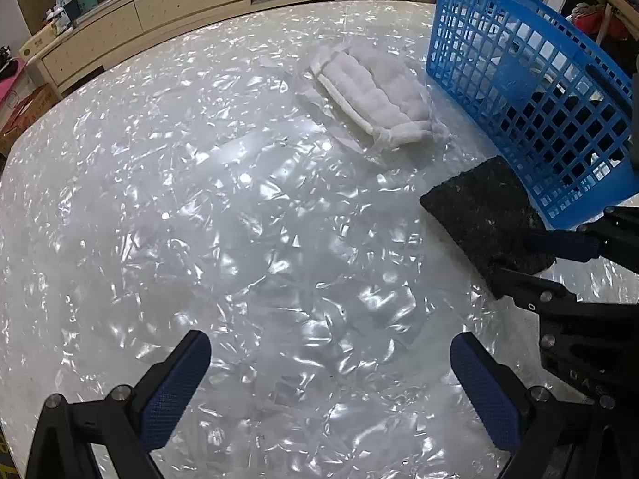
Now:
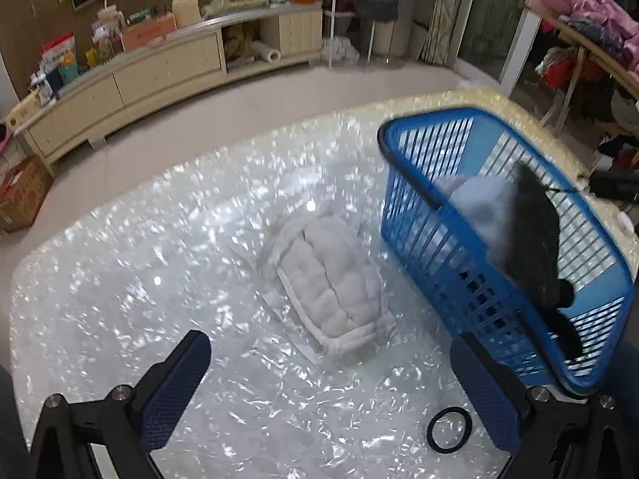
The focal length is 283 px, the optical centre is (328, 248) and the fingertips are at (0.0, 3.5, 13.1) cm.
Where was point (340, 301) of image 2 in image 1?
[390, 97]
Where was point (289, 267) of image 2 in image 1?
[332, 71]
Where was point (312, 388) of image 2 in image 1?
[354, 184]
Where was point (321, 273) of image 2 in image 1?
[368, 76]
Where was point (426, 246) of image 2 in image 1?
[478, 56]
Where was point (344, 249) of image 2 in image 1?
[392, 61]
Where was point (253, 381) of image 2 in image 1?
[279, 176]
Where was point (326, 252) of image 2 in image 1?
[373, 61]
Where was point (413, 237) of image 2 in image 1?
[463, 58]
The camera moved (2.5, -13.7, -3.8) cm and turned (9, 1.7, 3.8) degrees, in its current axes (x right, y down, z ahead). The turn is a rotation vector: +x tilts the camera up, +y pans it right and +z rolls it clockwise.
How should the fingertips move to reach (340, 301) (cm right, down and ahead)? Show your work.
In image 1: (390, 97)
Lens distortion: too large to triangulate
Depth by eye ≈ 25.2 cm
Right of the camera = (x - centre x) × depth / focal length = (340 - 328) × 25.2 / 283 = 1.1 cm
Down from the camera = (y - centre y) × depth / focal length = (301 - 248) × 25.2 / 283 = 4.7 cm
From the fingertips = (right, down, depth) - fingertips = (1.1, 4.7, 25.2) - (0.0, 3.5, 13.1) = (1.1, 1.2, 12.1) cm
Between the fingers? no
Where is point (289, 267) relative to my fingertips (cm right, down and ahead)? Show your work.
In image 1: (332, 71)
Lens distortion: too large to triangulate
Depth by eye ≈ 27.2 cm
Right of the camera = (x - centre x) × depth / focal length = (289 - 328) × 27.2 / 283 = -3.7 cm
Down from the camera = (y - centre y) × depth / focal length = (267 - 248) × 27.2 / 283 = 1.8 cm
From the fingertips = (right, down, depth) - fingertips = (-3.7, 1.8, 27.2) - (0.0, 3.5, 13.1) = (-3.7, -1.7, 14.1) cm
Between the fingers? no
